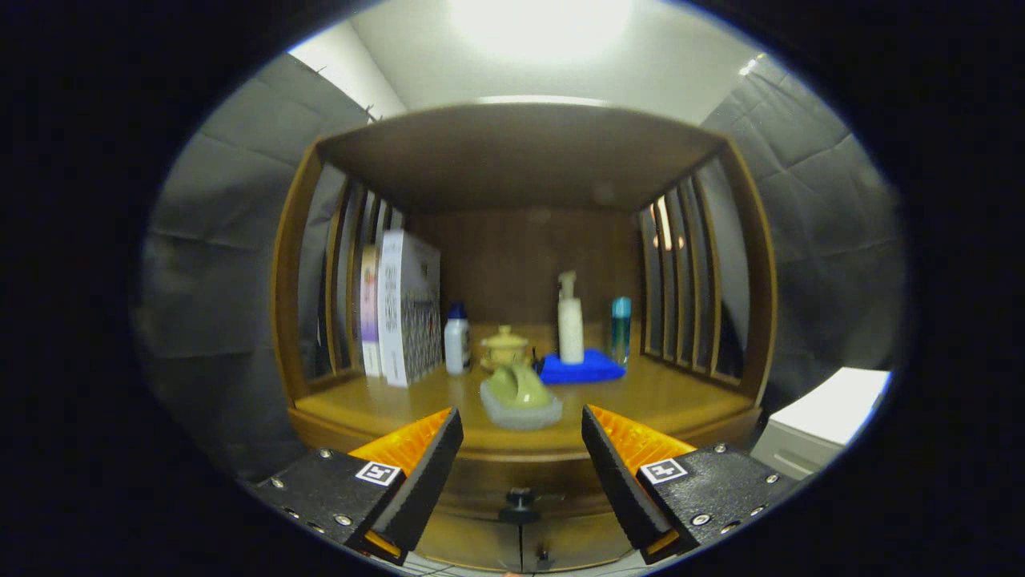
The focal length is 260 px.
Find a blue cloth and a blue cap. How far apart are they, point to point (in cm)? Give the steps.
Blue cloth: pixel (596, 369), depth: about 36.0 cm
Blue cap: pixel (621, 305), depth: about 41.4 cm
Gap in the image plane: about 12.0 cm
Depth gap = 41.4 - 36.0 = 5.4 cm
Total distance = sqrt(gap in the image plane^2 + depth gap^2) = sqrt(12.0^2 + 5.4^2) = 13.2 cm
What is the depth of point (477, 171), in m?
0.344
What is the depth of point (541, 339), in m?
0.510
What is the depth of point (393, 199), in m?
0.421
